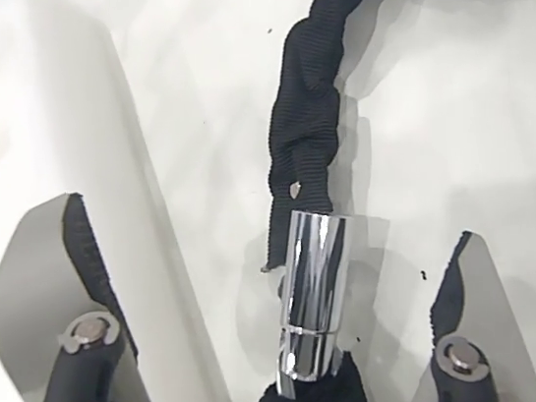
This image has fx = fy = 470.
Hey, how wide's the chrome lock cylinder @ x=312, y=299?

I'd say 0.018m.

